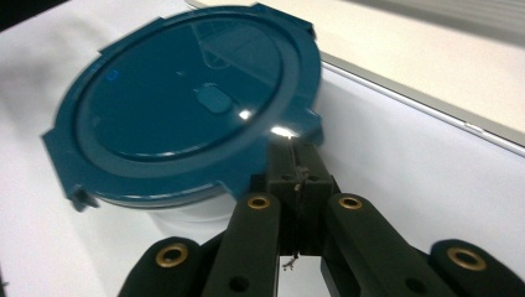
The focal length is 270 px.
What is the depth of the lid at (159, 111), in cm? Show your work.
True size ≈ 13.5 cm
Opposite edges: (53, 127), (316, 88)
Size in the image = sqrt((316 - 53)^2 + (127 - 88)^2) = 266 px
Distance from the camera = focal length * true size / size in the image = 270 * 13.5 / 266 = 13.7 cm
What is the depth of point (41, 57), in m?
0.33
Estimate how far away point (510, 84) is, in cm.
17.2
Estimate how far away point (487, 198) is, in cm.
14.7
